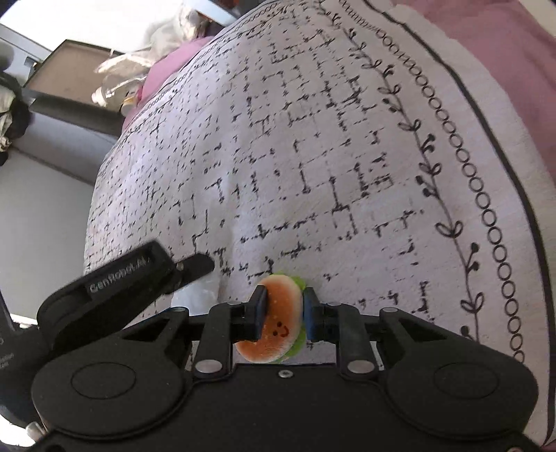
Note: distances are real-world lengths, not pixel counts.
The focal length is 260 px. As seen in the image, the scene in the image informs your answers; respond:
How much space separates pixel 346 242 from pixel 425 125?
0.311ft

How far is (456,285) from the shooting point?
11.6cm

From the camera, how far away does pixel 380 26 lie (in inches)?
7.36

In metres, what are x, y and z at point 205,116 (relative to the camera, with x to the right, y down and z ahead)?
(-0.097, -0.137, 0.283)

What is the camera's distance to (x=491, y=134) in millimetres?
120

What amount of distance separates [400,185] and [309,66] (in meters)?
0.158

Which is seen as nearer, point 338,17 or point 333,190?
point 333,190

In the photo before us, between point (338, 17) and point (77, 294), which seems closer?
point (77, 294)

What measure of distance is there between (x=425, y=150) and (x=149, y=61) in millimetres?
694

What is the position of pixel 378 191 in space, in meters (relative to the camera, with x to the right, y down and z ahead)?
(0.058, -0.024, 0.152)

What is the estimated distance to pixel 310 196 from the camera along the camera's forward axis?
0.580 feet

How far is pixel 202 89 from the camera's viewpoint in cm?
32.0

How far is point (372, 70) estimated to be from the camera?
175mm

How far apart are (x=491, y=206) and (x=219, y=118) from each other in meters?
0.263

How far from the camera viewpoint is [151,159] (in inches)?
14.27

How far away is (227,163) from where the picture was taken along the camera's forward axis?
0.752 ft

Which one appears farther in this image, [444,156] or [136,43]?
[136,43]
